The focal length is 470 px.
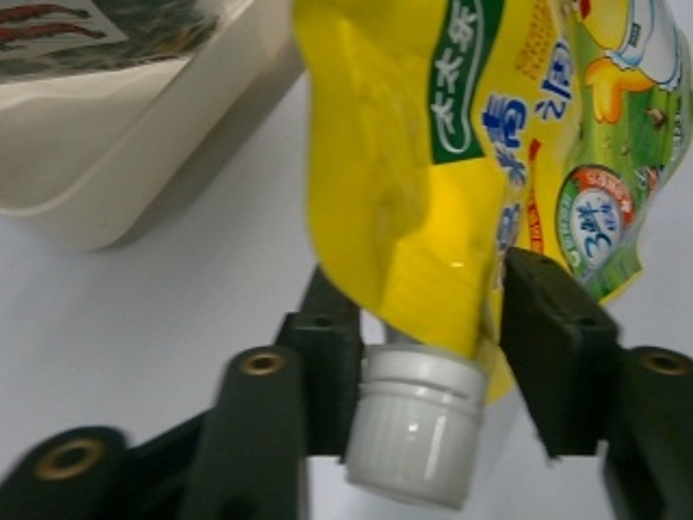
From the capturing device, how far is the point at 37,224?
183 mm

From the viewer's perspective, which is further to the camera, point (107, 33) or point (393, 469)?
point (107, 33)

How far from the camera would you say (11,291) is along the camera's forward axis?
0.721ft

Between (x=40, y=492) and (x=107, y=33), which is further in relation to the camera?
(x=107, y=33)

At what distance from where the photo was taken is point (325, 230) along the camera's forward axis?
0.222 ft

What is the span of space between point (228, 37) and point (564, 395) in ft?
0.673

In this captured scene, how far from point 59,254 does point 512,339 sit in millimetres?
214

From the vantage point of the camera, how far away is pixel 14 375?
205mm

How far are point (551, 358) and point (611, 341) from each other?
1.0 cm

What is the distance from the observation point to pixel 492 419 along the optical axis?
0.184 meters

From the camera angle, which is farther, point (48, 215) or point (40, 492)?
point (48, 215)

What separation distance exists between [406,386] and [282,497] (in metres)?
0.029

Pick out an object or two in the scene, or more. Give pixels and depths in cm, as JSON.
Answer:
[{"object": "white cap", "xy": [416, 427], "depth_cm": 7.1}]

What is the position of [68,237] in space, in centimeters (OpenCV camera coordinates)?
(-11.2, -0.9, 19.9)

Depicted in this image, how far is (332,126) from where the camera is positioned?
0.070 metres

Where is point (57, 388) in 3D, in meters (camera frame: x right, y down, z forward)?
(-0.118, 0.053, 0.201)

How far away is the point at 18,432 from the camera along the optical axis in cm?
19.5

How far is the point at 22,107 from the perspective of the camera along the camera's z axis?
25.8 cm
